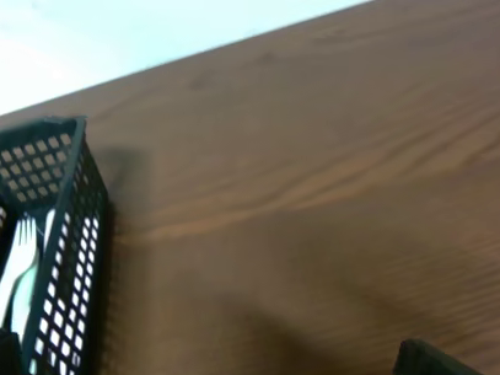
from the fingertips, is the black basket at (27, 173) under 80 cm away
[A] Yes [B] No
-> A
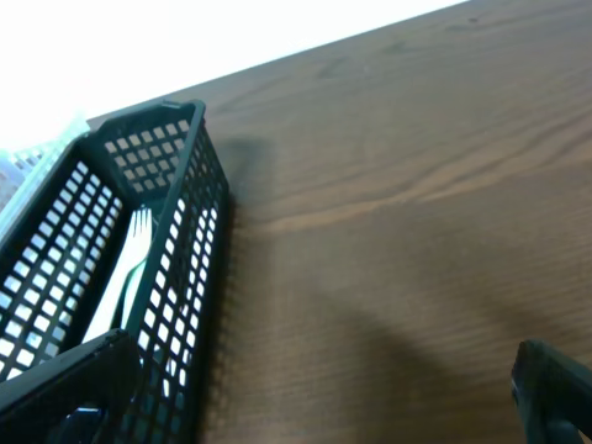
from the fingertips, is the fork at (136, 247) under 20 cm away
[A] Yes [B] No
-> B
